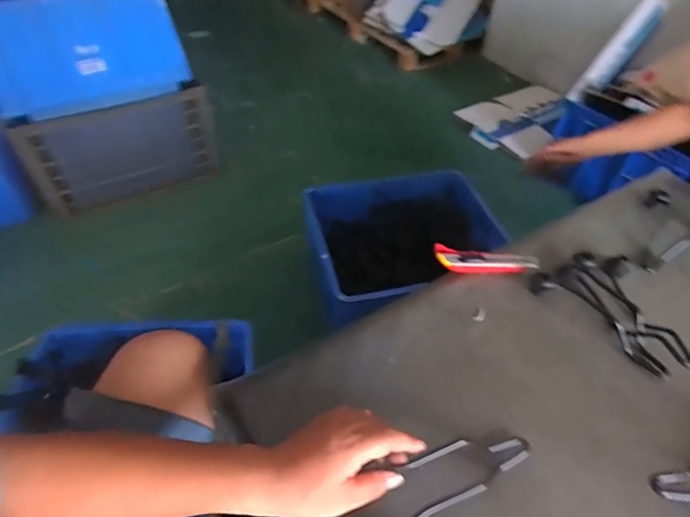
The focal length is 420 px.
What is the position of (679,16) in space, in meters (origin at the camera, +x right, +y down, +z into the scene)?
(1.341, -0.971, 1.650)

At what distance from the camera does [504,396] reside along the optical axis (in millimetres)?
506

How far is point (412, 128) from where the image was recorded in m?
2.163

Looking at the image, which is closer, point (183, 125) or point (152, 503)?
point (152, 503)

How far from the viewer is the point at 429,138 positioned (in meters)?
2.213

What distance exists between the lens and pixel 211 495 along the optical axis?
366mm

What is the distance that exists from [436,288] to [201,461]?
359 mm

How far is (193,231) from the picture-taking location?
154.8 centimetres

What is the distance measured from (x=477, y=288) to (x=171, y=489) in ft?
1.429

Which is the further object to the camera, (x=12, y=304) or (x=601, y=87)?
(x=601, y=87)

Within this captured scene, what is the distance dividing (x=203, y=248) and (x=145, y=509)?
1.277 meters

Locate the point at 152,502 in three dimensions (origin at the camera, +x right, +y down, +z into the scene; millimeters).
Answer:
(-160, 204, 360)

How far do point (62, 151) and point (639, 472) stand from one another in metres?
1.362

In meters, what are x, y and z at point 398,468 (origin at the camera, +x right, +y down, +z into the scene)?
(0.053, 0.206, 0.414)

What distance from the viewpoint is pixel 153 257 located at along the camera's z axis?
1482 mm

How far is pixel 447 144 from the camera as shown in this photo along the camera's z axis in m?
2.232

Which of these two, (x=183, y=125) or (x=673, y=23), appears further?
(x=673, y=23)

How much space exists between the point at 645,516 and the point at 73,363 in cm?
102.9

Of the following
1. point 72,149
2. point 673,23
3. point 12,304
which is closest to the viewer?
point 72,149

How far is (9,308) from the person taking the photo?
130.2cm

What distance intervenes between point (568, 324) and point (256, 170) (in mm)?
1330

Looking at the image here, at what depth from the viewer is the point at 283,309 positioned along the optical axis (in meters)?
1.859

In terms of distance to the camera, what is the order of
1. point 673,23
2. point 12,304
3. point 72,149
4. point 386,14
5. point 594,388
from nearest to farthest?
1. point 594,388
2. point 72,149
3. point 12,304
4. point 673,23
5. point 386,14
